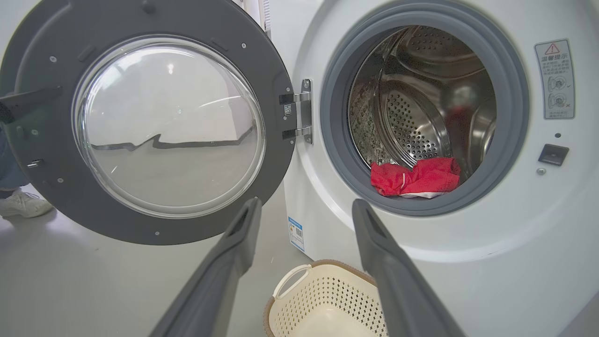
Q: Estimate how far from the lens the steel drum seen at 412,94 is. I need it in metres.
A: 0.692
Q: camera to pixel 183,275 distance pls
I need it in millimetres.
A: 721
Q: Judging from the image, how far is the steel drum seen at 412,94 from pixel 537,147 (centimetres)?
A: 49.9
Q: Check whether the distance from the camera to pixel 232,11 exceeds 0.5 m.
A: Nope.
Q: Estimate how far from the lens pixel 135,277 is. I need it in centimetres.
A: 71.6
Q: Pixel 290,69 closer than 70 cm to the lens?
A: Yep.
